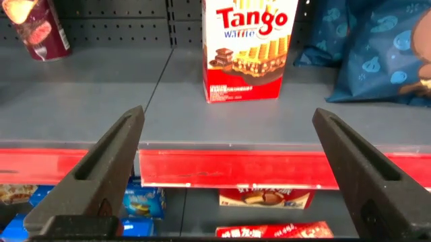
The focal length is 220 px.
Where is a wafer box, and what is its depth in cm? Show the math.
Position in the image: (249, 46)
Edge pixels: (203, 51), (287, 51)
Span in the image = 287 - 203 = 84 px
Actual span: about 11.4 cm
Depth = focal length * actual span / span in the image = 220 * 11.4 / 84 = 29.9 cm
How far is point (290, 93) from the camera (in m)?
0.342
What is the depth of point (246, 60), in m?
0.300
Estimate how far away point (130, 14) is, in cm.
46.3
